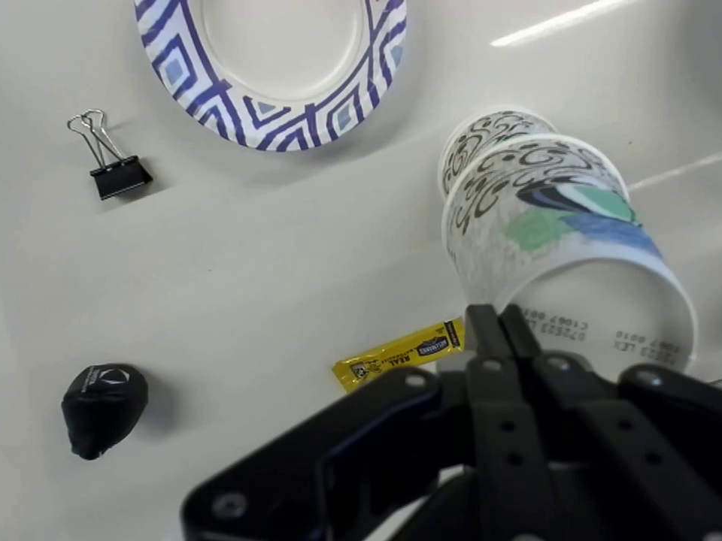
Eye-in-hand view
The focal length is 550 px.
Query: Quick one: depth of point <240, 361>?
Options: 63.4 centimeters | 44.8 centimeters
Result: 44.8 centimeters
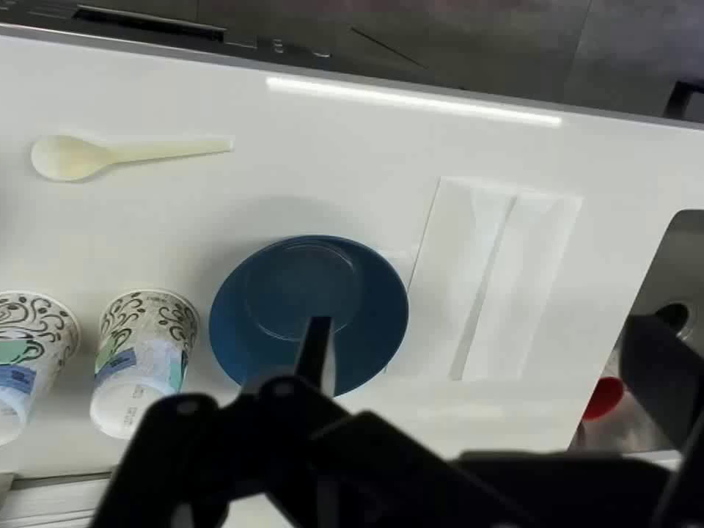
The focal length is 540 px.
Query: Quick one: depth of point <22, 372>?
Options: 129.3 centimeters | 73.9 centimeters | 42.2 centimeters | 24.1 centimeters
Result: 42.2 centimeters
